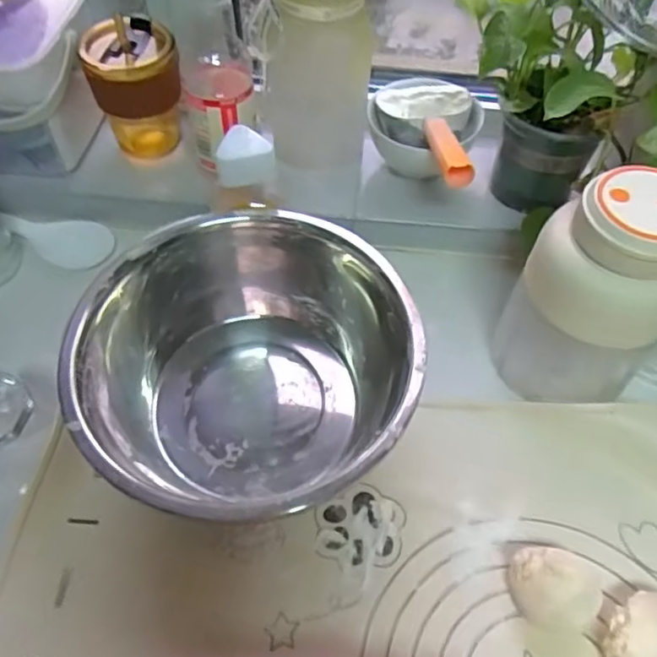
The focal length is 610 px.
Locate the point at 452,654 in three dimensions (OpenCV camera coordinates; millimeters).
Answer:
(84, 221, 417)

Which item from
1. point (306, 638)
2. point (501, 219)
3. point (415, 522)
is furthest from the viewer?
point (501, 219)

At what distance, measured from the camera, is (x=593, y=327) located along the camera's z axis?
0.43m

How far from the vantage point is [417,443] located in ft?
1.65

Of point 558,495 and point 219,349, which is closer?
point 558,495

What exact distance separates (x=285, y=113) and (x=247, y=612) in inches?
19.05

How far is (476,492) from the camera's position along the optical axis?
48.0cm

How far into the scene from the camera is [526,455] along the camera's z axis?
48.9 centimetres

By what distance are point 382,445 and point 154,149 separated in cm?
46.0

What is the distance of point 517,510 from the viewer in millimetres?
474

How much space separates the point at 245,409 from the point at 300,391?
4.9 centimetres

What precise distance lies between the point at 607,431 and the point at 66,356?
0.42 metres

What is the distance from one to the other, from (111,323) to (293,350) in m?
0.16

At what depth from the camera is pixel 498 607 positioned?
433 millimetres

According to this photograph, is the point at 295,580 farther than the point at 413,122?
No

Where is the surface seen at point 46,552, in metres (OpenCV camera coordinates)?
(-0.207, 0.165, 0.450)

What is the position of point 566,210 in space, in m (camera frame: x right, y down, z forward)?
(0.173, -0.086, 0.445)

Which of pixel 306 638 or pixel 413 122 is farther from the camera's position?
pixel 413 122

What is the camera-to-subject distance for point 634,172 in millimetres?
399

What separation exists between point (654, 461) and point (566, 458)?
0.07 m

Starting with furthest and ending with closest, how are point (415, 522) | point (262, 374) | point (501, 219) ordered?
point (501, 219), point (262, 374), point (415, 522)

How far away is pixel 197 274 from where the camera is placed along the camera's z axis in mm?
537

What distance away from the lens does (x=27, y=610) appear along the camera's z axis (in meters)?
0.43
